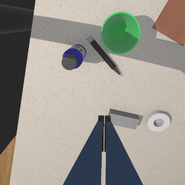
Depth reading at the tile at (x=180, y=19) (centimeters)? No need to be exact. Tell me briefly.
That's 36 centimeters.

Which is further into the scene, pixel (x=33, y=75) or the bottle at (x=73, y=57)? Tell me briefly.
pixel (x=33, y=75)

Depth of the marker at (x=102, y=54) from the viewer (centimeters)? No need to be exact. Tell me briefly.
It's roughly 40 centimeters from the lens.

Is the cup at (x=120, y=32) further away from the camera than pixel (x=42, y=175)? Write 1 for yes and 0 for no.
0

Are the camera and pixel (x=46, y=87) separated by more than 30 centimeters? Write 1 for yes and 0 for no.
1

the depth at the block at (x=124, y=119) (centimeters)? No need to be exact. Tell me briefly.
Somewhere near 46 centimeters.

